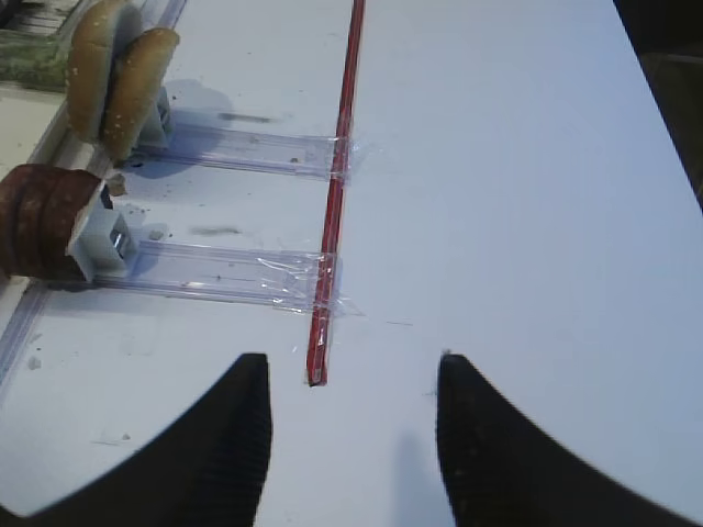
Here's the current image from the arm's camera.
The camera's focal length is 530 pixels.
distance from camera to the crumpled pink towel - not in view
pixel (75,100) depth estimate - 31.2 centimeters
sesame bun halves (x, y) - (119,68)
